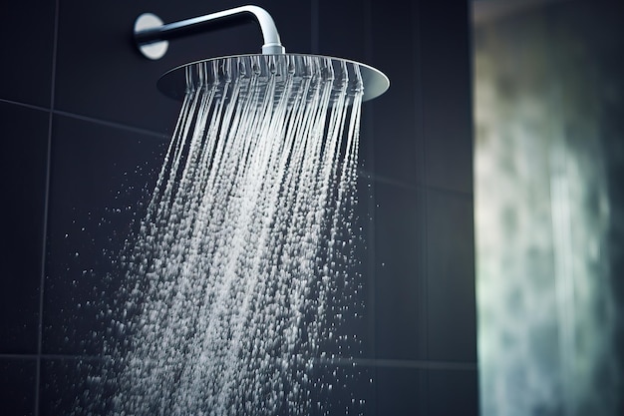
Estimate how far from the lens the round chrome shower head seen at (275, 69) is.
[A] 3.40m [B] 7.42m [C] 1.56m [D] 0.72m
[C] 1.56m
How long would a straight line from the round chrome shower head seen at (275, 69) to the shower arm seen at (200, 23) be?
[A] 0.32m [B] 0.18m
[B] 0.18m
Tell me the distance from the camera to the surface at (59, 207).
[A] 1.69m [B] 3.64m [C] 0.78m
[A] 1.69m
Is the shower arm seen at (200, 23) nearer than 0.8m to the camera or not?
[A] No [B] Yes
[A] No
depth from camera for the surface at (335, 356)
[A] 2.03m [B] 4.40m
[A] 2.03m
